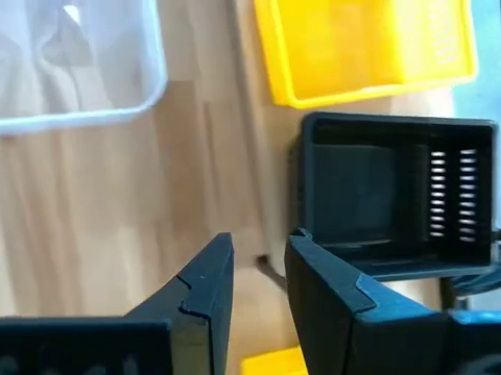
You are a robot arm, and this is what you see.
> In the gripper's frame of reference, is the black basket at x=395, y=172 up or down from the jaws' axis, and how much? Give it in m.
down by 0.038 meters
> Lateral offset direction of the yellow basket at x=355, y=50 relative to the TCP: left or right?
right
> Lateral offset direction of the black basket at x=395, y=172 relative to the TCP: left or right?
right
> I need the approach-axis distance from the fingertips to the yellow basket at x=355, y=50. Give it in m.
about 0.245 meters
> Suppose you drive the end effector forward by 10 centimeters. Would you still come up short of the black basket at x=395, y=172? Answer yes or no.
yes
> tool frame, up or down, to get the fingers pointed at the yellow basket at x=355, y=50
up
